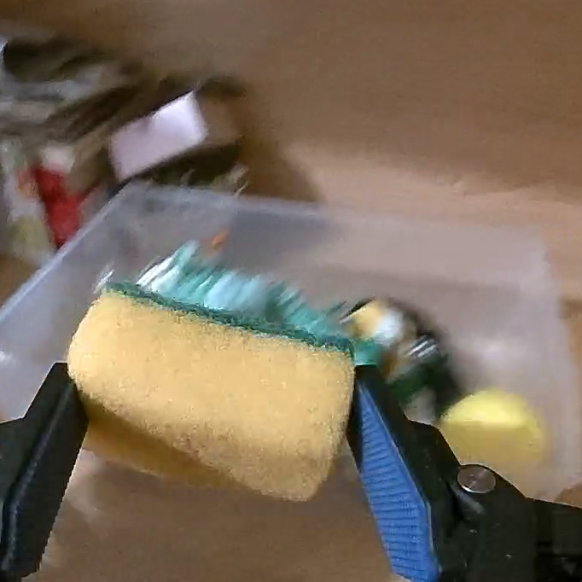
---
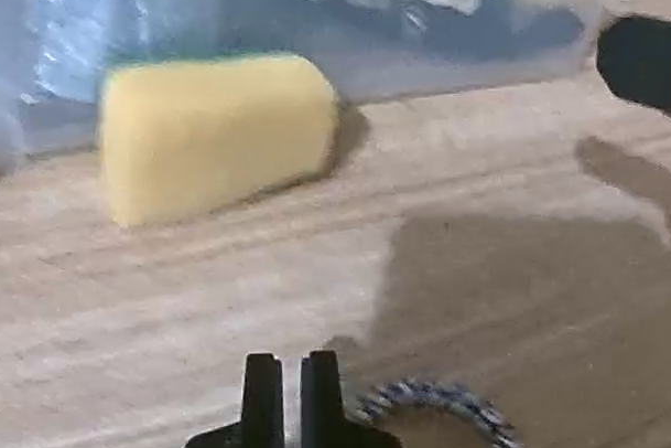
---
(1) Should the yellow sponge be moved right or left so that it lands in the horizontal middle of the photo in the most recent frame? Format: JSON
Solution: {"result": "right"}
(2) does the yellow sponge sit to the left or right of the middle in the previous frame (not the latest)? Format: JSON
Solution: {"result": "left"}
